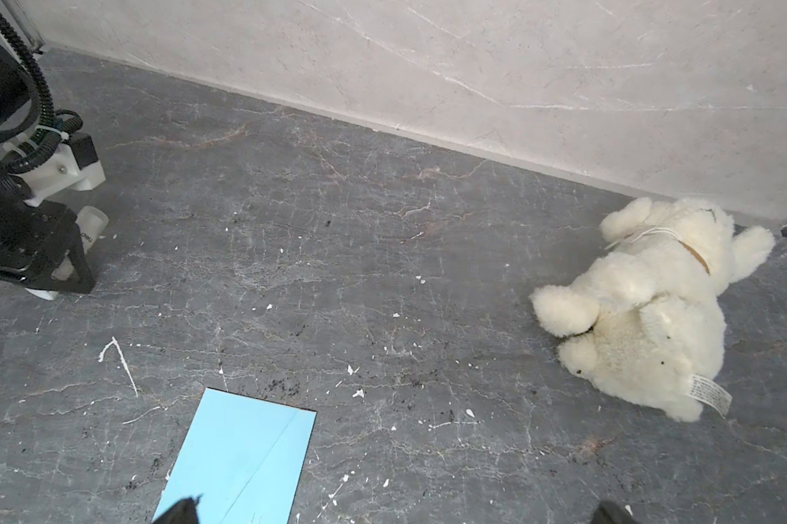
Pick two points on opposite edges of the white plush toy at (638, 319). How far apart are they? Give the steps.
Actual size ≈ 20.4 cm
Edge pixels: (617, 396), (671, 202)
Size in pixels = √((671 − 617)² + (396 − 202)²) = 201 px
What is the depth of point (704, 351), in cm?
31.9
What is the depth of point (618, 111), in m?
0.494
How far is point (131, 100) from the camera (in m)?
0.560
